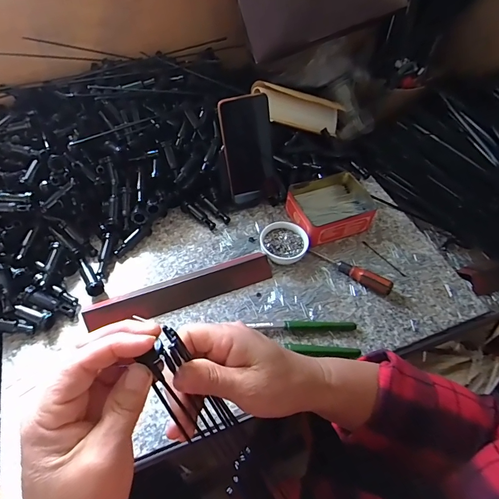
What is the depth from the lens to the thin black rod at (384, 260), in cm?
55.9
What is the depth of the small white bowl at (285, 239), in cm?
55.0
